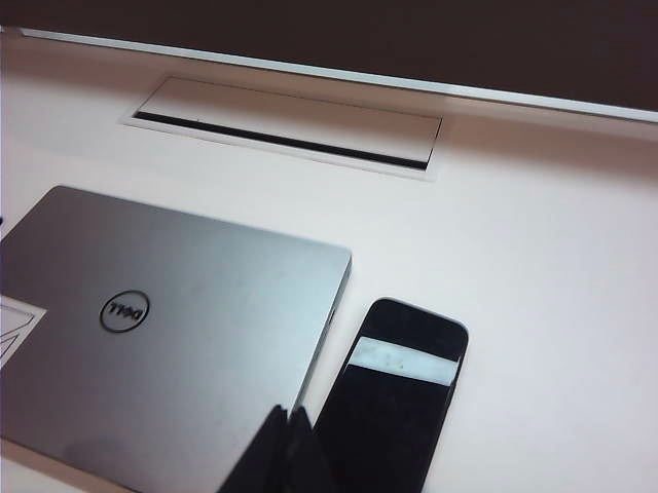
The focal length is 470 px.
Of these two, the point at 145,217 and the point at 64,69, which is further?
the point at 64,69

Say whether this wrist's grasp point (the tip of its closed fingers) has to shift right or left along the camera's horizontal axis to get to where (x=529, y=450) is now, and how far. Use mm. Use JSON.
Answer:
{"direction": "right", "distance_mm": 142}

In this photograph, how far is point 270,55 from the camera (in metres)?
0.62

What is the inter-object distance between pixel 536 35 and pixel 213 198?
14.76 inches

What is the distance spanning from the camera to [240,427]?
321mm

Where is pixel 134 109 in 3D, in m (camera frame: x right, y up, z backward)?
(-0.257, 0.174, -0.602)

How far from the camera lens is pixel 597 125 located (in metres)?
0.54

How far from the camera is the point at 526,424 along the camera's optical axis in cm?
33.2

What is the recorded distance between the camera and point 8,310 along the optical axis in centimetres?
39.1

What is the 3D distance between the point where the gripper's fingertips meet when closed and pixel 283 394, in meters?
0.25

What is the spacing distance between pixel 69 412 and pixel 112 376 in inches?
1.39

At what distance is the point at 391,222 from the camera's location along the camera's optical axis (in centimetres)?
46.0

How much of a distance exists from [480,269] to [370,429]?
17.8cm

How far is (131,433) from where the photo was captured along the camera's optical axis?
1.058ft

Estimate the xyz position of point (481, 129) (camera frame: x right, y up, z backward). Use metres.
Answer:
(0.170, 0.133, -0.542)

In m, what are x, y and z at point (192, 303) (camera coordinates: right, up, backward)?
(-0.117, -0.048, -0.387)

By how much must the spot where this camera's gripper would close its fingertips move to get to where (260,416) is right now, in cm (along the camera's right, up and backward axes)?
(-4.3, -8.2, -23.0)

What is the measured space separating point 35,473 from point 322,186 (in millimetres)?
343

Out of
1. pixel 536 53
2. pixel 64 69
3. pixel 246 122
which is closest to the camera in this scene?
pixel 536 53

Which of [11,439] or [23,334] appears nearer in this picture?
[11,439]

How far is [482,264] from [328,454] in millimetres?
214

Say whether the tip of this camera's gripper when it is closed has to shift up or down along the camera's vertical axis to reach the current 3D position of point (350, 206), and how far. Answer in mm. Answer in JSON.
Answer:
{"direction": "up", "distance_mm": 76}

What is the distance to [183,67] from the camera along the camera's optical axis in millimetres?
660

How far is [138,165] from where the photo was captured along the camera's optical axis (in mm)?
533

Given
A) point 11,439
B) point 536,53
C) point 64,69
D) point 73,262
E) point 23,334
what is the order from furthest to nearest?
point 64,69 > point 536,53 > point 73,262 > point 23,334 > point 11,439

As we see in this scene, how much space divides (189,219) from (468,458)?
1.026 ft
